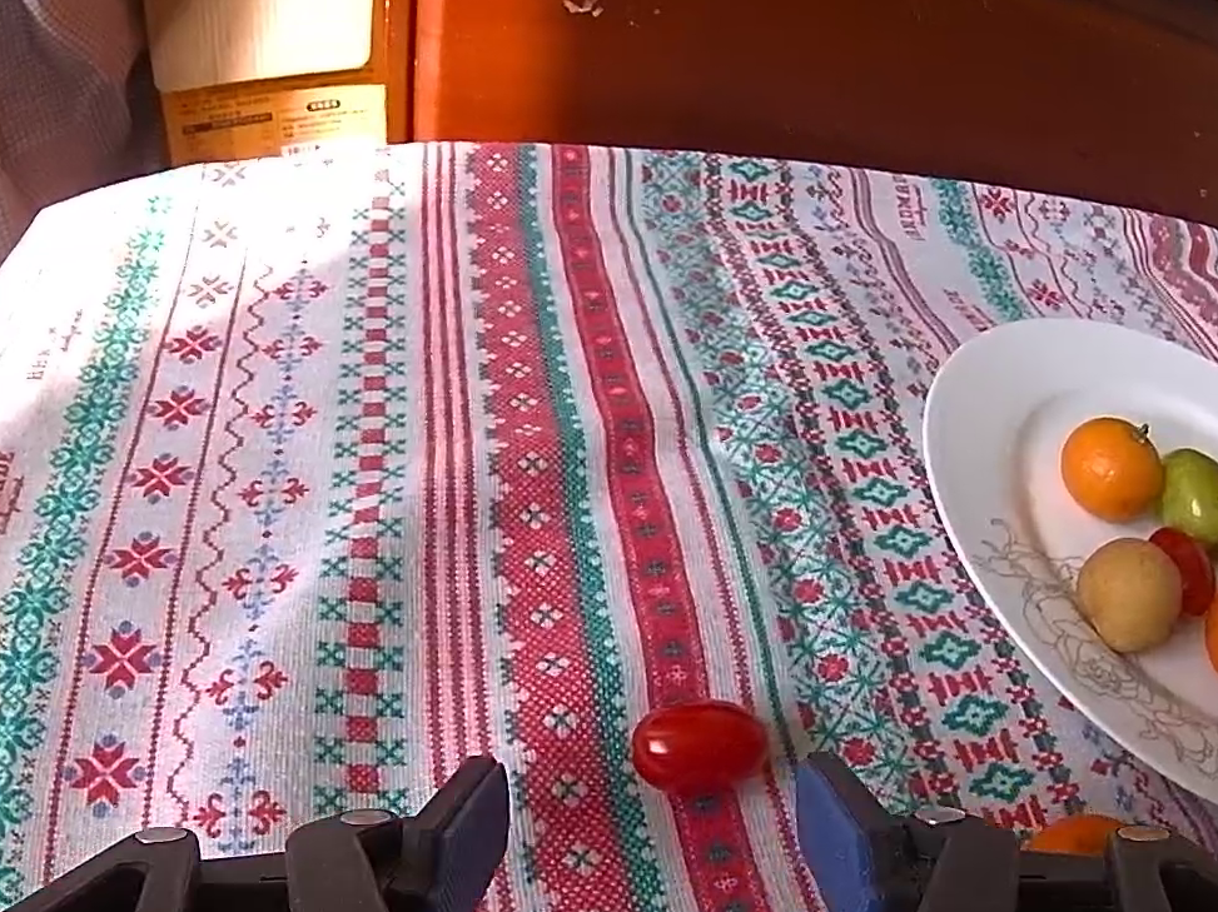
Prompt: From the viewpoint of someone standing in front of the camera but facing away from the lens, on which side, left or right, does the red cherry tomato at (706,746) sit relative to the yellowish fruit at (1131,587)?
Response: left

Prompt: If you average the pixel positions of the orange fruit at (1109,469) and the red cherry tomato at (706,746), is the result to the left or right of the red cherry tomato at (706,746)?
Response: right

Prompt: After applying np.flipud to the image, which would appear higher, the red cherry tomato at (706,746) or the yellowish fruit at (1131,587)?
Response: the red cherry tomato

